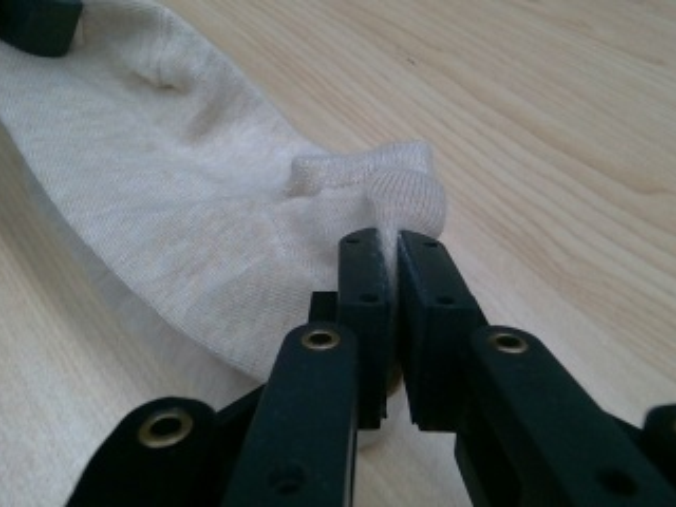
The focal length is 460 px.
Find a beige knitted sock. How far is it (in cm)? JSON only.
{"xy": [203, 205], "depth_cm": 11.5}
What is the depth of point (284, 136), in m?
0.162
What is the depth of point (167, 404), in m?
0.061
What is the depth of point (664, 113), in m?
0.231
